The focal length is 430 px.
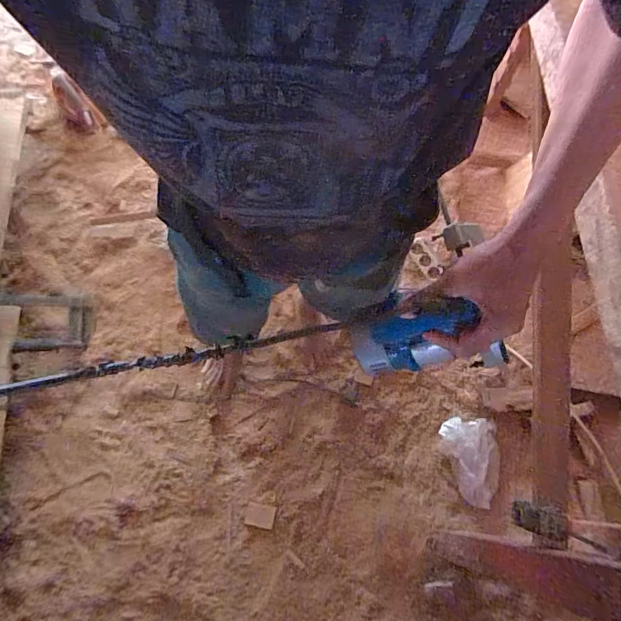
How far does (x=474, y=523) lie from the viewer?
42.05 inches

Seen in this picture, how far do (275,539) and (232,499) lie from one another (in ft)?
0.465

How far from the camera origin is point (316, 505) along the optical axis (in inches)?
44.69

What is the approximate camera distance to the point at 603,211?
0.555 metres

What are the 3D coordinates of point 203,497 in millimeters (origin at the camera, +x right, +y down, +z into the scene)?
(-268, 467, 1134)

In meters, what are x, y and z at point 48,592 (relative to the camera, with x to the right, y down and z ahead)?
(-0.619, 0.662, 1.086)

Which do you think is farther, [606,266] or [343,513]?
[343,513]

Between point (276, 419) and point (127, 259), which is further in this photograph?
point (127, 259)

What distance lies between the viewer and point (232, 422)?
119.2 centimetres

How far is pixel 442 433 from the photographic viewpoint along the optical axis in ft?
3.800

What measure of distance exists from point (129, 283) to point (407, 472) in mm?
955

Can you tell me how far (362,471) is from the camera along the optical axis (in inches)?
45.86

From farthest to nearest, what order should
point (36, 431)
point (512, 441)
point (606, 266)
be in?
point (36, 431), point (512, 441), point (606, 266)

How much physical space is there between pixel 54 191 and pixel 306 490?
3.899 feet

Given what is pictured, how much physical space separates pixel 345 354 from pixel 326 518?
41.8cm

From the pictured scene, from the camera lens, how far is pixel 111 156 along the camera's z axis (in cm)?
139.9

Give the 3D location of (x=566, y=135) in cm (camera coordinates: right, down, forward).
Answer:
(21.8, -14.9, 35.2)

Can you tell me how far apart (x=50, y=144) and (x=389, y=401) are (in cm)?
134.9

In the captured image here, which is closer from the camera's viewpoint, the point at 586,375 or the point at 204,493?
the point at 586,375

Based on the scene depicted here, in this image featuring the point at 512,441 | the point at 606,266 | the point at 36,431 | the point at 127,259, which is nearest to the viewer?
the point at 606,266

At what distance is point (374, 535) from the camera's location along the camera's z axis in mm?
1109

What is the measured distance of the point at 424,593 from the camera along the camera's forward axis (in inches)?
41.60

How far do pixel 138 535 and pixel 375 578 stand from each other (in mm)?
583
